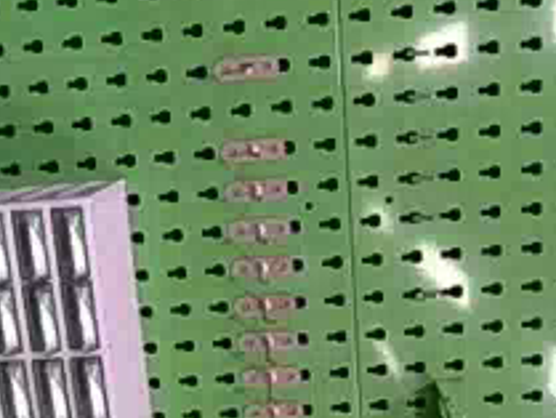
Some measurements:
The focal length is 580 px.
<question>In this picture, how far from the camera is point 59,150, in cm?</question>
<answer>69.8 centimeters</answer>
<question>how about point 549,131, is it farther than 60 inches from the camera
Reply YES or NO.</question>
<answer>NO</answer>
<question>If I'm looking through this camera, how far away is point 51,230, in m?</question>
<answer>0.556 meters</answer>
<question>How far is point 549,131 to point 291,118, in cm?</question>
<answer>30.9 centimeters</answer>
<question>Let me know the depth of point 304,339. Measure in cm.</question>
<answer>77.2 centimeters</answer>
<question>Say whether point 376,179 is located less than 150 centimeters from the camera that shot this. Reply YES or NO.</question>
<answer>YES</answer>
